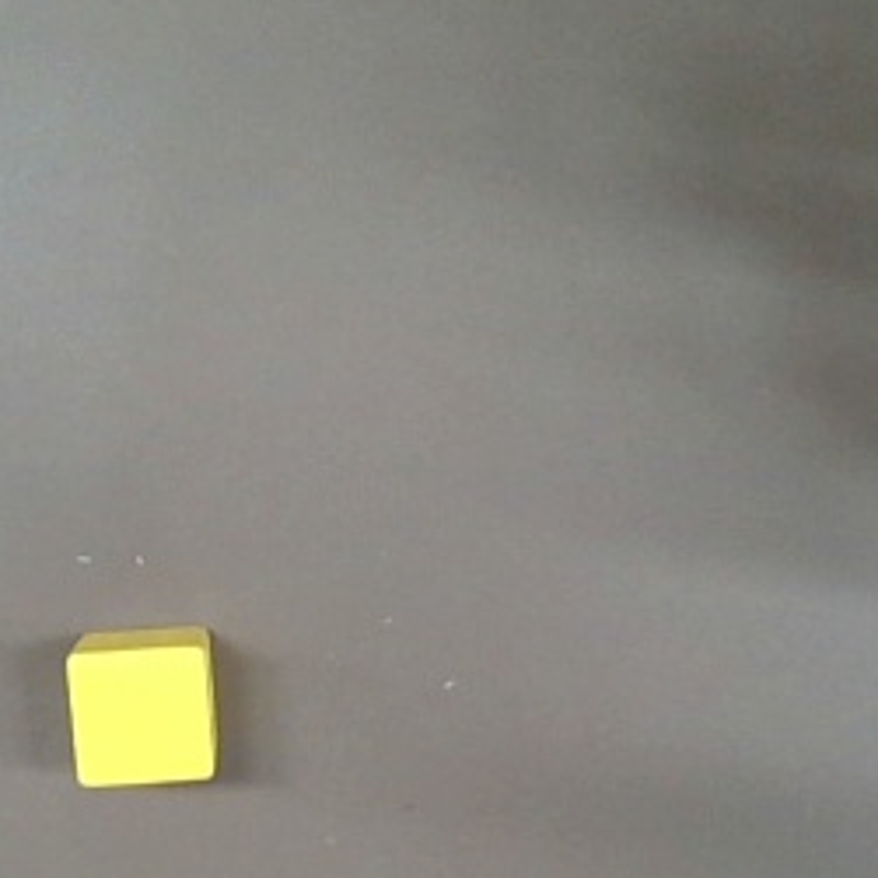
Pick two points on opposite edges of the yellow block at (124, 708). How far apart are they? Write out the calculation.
Physical size ≈ 5.0 cm
Edges: (72, 711), (212, 703)
Apparent size = sqrt((212 - 72)^2 + (711 - 703)^2) = 140 px
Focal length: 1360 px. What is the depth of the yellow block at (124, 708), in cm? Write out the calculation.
Distance from the camera = focal length * physical size / apparent size = 1360 * 5.0 / 140 = 48.6 cm
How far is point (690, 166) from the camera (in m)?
0.503
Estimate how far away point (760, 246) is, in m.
0.509
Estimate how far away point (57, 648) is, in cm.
53.0
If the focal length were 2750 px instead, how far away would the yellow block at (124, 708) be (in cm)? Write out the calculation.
Distance from the camera = focal length * physical size / apparent size = 2750 * 5.0 / 140 = 98.2 cm
